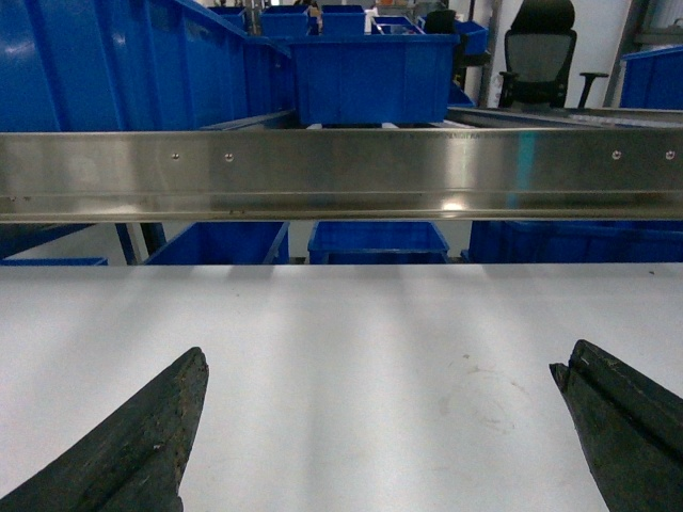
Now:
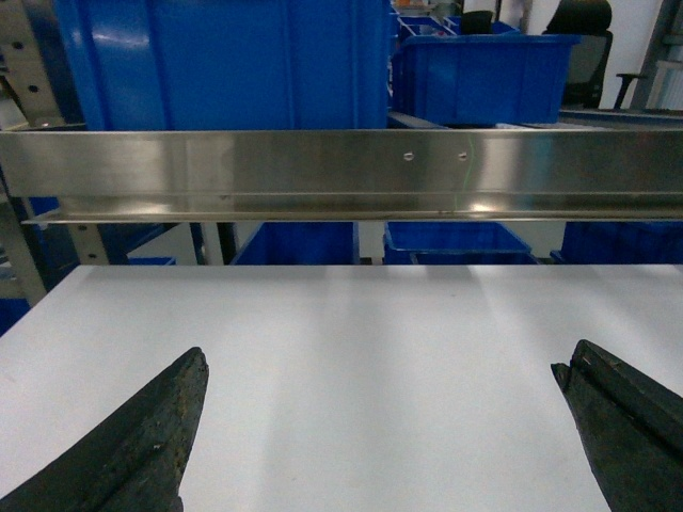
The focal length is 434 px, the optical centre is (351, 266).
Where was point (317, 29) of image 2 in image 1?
[58, 30]
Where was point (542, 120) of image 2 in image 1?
[430, 118]
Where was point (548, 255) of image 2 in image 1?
[459, 254]
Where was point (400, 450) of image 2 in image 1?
hidden
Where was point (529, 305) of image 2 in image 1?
[309, 304]
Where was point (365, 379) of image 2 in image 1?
[89, 377]
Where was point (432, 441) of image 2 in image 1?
hidden
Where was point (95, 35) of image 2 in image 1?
out of view
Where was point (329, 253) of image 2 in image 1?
[263, 253]
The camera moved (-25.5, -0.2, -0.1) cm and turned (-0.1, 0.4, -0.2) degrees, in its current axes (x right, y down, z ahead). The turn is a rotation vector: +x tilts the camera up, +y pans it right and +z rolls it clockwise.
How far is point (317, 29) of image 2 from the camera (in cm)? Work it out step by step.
Same point in image 1: (58, 30)
Lens distortion: small
Without the rotation = (58, 30) rotated by (0.1, -0.4, 0.2) degrees = (54, 27)
Disparity in x = 54 - 317 = -263 px
Pixels from centre = 54 - 351 = -297 px
Depth = (focal length × move right - pixels from centre × move ahead) / disparity = (434 × (-25.5) - (-297) × (-0.1)) / (-263) = (-11067 - 29.7) / (-263) = -11096.7 / (-263) = 42.2 cm
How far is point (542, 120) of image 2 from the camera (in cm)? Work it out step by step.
Same point in image 1: (430, 118)
Lens distortion: small
Without the rotation = (430, 118) rotated by (0.1, -0.4, 0.2) degrees = (427, 118)
Disparity in x = 427 - 542 = -115 px
Pixels from centre = 427 - 351 = 76 px
Depth = (focal length × move right - pixels from centre × move ahead) / disparity = (434 × (-25.5) - 76 × (-0.1)) / (-115) = (-11067 - (-7.6)) / (-115) = -11059.4 / (-115) = 96.2 cm
